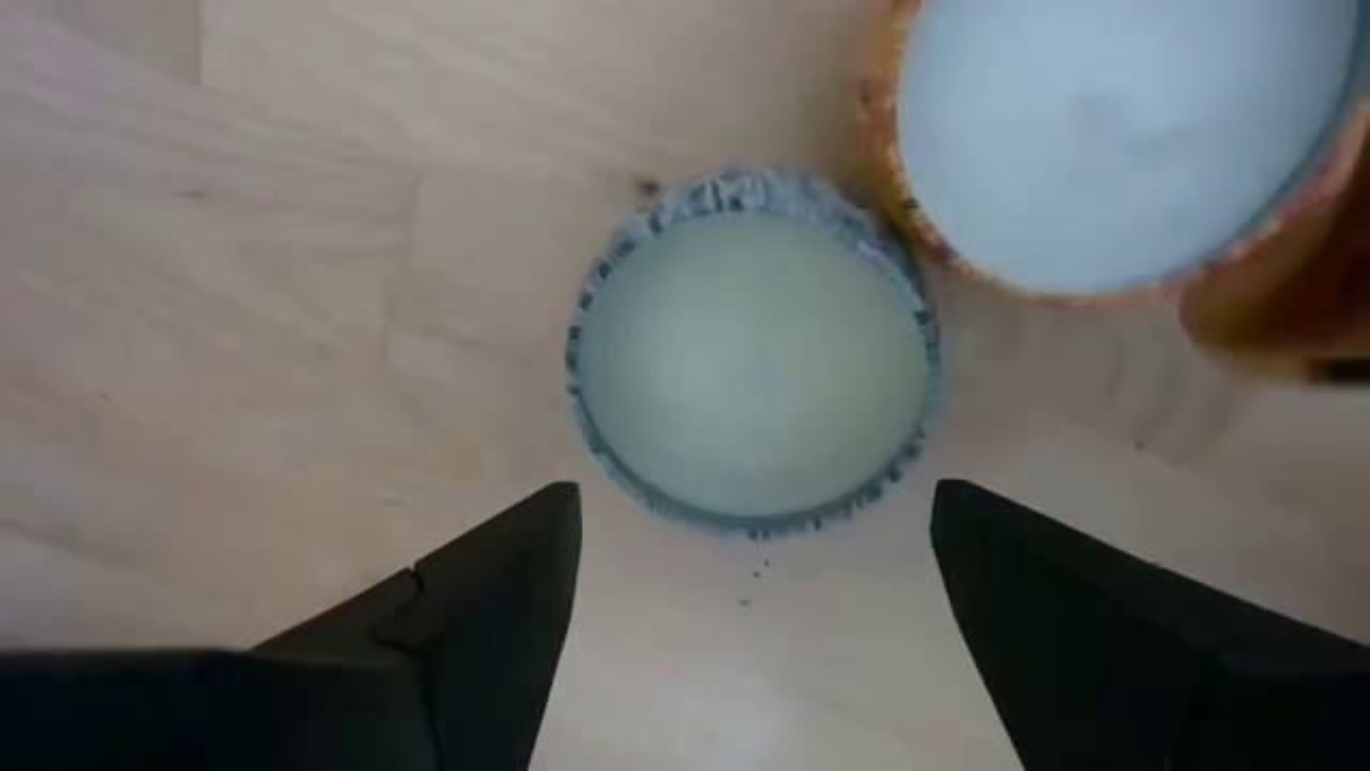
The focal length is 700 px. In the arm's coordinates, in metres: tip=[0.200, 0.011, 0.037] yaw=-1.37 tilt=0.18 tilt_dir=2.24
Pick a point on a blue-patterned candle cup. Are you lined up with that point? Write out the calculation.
Blue-patterned candle cup: pixel (754, 352)
Where the gripper would land: (760, 463)
Gap right in the picture ≈ -0.002 m
Gap up in the picture ≈ 0.021 m
Picture right, in the arm's axes = (cos(yaw), sin(yaw)) = (cos(-1.37), sin(-1.37)) = (0.199, -0.980)
Picture up, in the arm's axes = (-sin(yaw), cos(yaw)) = (0.980, 0.199)
Move = gap right × picture right + gap up × picture up = -0.002 × (0.199, -0.980) + 0.021 × (0.980, 0.199) = (0.020, 0.006) m
Target = tip + move = (0.200, 0.011) + (0.020, 0.006) = (0.220, 0.017) m
Length of the move = √(0.020² + 0.006²) = 0.021 m
Lined up (within 0.02 m)? 0.021 ≥ 0.02, so no
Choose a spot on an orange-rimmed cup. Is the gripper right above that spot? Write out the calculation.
Orange-rimmed cup: pixel (1114, 131)
Where the gripper would land: (760, 463)
Gap right in the picture ≈ 0.044 m
Gap up in the picture ≈ 0.055 m
Picture right, in the arm's axes = (cos(yaw), sin(yaw)) = (cos(-1.37), sin(-1.37)) = (0.199, -0.980)
Picture up, in the arm's axes = (-sin(yaw), cos(yaw)) = (0.980, 0.199)
Move = gap right × picture right + gap up × picture up = 0.044 × (0.199, -0.980) + 0.055 × (0.980, 0.199) = (0.063, -0.032) m
Target = tip + move = (0.200, 0.011) + (0.063, -0.032) = (0.263, -0.021) m
Length of the move = √(0.063² + (-0.032)²) = 0.071 m
Lined up (within 0.02 m)? 0.071 ≥ 0.02, so no
